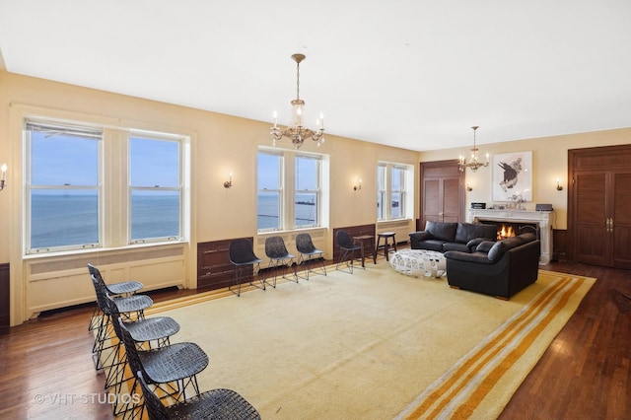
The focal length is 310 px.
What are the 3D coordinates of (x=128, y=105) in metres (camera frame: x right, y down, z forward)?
(-2.64, -1.47, 4.43)

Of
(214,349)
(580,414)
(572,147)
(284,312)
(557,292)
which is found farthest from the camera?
(572,147)

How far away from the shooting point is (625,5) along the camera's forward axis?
235 cm

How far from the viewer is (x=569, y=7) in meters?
2.40

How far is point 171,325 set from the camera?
2.63m

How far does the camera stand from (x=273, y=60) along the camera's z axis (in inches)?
131

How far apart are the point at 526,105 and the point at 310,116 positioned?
11.4 feet

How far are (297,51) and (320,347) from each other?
9.72 feet

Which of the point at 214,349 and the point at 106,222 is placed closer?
the point at 214,349

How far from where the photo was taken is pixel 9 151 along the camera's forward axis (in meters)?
3.61

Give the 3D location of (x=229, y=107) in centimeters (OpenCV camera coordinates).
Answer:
(-138, -164, 503)

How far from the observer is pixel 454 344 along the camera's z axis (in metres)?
3.20

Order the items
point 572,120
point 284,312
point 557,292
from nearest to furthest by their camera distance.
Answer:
point 284,312 → point 557,292 → point 572,120

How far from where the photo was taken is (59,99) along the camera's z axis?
391 cm

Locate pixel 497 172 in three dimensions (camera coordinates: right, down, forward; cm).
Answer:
(464, -97, 801)

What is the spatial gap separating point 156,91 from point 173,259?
250 cm

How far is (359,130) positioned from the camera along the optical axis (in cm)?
673

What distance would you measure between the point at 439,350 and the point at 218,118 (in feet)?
15.4

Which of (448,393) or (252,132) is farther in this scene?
(252,132)

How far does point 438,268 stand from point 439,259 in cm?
17

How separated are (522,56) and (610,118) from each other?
157 inches

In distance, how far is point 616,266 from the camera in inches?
256
